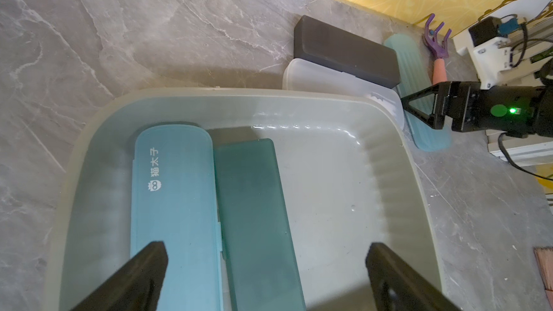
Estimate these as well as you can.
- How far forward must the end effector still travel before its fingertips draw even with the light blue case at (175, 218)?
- 8.1 centimeters
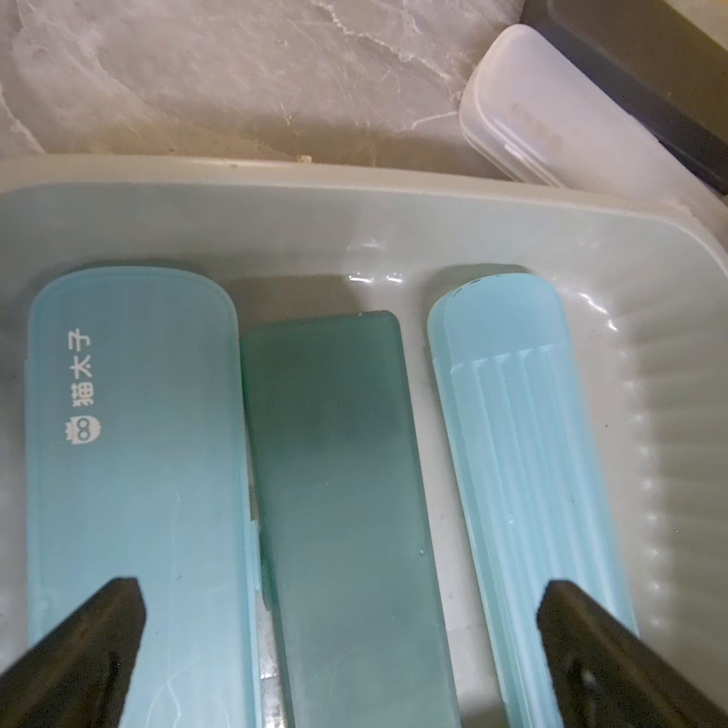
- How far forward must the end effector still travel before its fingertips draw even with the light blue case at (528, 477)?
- 9.3 centimeters
